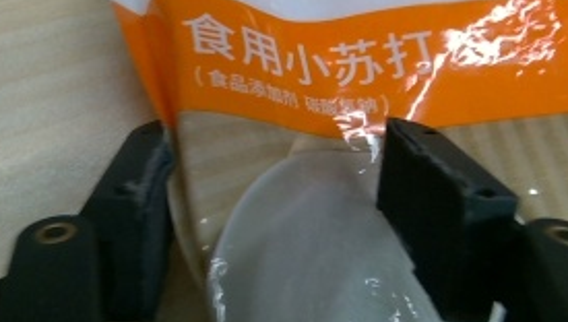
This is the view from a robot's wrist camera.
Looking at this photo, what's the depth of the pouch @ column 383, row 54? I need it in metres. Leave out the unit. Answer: 0.108
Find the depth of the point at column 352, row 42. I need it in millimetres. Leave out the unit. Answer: 108
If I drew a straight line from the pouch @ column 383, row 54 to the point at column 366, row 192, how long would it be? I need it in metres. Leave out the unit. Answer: 0.034
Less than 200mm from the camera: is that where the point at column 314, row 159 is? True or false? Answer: true
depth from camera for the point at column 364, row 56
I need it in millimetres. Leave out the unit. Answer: 107
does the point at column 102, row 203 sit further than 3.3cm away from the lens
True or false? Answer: true
